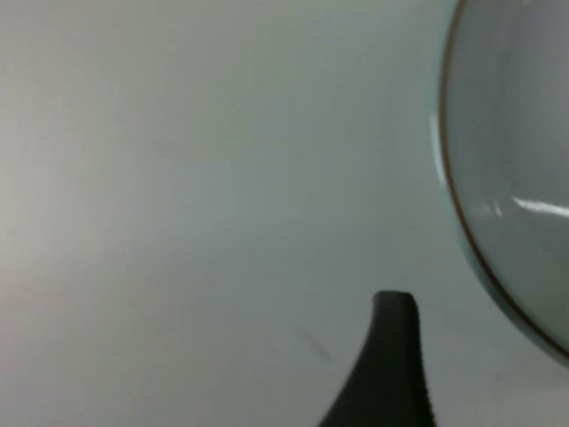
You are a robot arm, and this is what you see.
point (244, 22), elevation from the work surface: 0.0 centimetres
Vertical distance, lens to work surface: 18.8 centimetres
